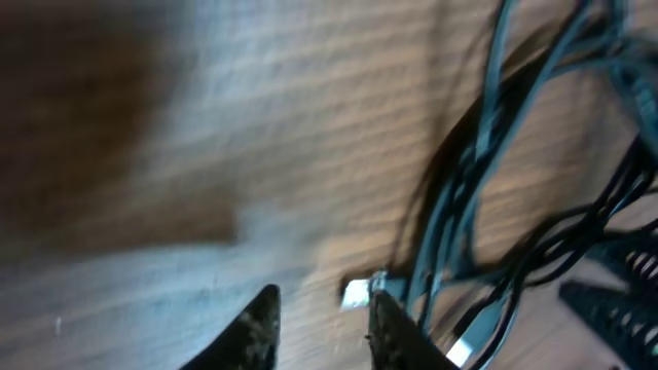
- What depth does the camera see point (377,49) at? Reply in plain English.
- That's 105 mm.
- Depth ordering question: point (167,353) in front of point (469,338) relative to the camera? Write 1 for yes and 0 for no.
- 1
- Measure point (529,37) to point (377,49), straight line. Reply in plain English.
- It's about 77 mm.
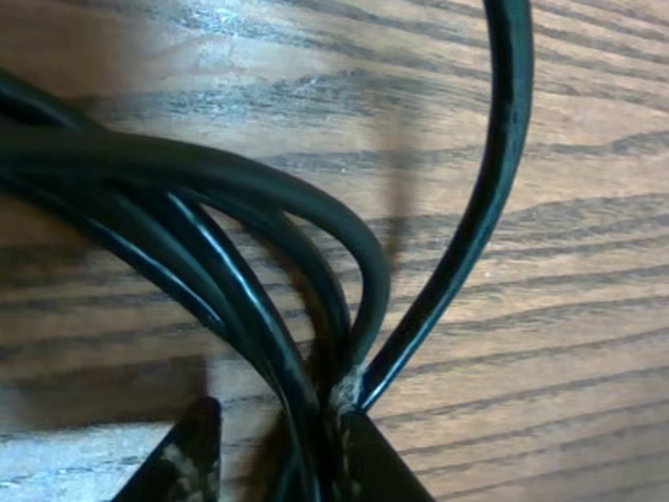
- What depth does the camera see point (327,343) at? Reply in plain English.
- That's 102 mm.
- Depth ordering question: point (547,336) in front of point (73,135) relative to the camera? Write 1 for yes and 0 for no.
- 0
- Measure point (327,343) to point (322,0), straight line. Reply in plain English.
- It's about 57 mm.
